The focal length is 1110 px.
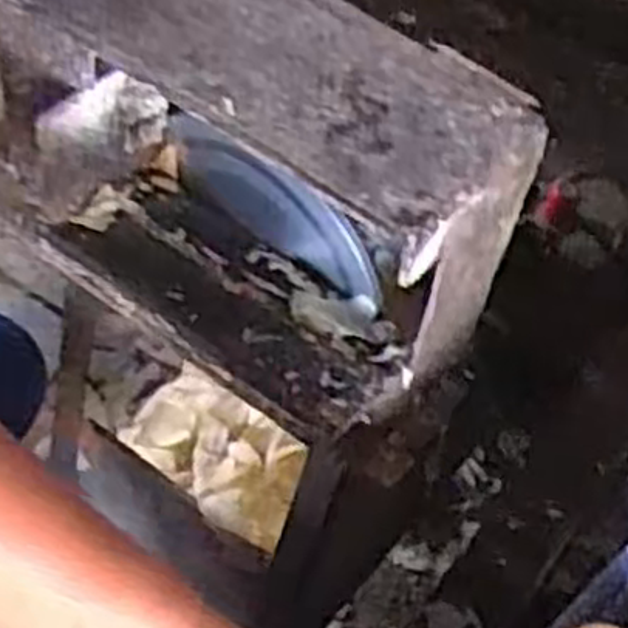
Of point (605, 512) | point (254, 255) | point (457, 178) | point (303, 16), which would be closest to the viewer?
point (457, 178)

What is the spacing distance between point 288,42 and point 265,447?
0.44 m

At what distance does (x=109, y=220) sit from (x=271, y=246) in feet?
0.41

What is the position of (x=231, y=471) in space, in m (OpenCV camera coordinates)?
(-0.080, 0.153, 1.078)

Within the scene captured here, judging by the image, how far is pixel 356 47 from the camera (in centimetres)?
74.0

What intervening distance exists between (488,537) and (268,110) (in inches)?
26.47

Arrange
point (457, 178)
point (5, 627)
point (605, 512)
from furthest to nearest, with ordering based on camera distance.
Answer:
point (605, 512) > point (457, 178) > point (5, 627)

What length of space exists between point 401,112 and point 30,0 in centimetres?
24.7

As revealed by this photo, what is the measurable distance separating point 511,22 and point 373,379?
1506 mm

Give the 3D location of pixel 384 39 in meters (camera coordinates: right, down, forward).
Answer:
(0.047, -0.181, 0.750)

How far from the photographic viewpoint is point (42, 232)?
0.78 m

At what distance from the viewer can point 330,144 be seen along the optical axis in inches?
26.49

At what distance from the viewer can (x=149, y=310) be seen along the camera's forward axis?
75.4cm

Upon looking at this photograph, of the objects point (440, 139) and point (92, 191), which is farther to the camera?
point (92, 191)

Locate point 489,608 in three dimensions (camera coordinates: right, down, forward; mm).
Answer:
(195, 327, 1212)

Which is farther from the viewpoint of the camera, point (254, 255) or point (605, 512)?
point (605, 512)

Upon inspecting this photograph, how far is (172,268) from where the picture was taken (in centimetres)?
79.9

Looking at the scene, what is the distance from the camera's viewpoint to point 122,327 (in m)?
1.49

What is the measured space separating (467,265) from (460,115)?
0.327 ft

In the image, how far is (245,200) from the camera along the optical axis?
85.2cm

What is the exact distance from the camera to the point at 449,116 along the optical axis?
0.70 meters

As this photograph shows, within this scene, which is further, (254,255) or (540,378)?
(540,378)

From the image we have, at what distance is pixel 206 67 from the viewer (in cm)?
70.4
